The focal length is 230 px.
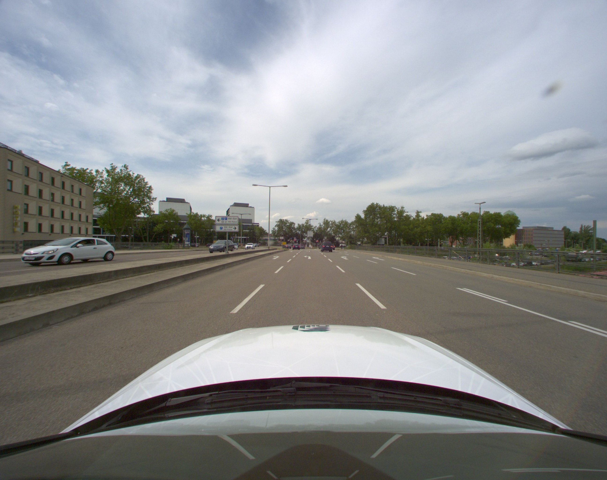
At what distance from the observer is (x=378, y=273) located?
10.8 meters

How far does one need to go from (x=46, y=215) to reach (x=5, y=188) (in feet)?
30.3

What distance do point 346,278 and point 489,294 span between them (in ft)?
15.2

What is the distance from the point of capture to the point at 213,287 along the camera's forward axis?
7518mm

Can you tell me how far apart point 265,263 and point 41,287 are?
10616 millimetres

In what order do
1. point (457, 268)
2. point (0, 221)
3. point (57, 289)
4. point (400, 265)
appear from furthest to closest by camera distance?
point (0, 221)
point (400, 265)
point (457, 268)
point (57, 289)

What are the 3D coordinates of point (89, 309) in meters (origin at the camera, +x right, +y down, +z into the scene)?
(-4.76, 1.52, 4.94)

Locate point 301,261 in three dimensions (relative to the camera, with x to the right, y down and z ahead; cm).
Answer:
(-51, 170, 1735)

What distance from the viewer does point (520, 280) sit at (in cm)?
891

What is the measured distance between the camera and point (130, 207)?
193 feet

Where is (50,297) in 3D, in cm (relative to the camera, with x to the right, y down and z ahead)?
(-572, 129, 505)

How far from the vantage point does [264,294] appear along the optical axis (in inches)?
256

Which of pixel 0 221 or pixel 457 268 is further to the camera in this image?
pixel 0 221

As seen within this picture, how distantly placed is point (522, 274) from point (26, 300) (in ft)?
54.5

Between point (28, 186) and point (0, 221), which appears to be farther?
point (28, 186)

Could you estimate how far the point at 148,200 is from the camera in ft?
215

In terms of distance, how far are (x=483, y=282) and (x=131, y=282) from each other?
12530 millimetres

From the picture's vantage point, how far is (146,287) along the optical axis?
669cm

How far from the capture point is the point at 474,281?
9.31m

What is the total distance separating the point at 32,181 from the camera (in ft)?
116

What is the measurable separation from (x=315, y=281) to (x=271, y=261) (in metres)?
9.40

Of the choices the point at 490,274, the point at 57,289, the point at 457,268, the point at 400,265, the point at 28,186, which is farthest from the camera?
the point at 28,186

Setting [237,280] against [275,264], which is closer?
[237,280]
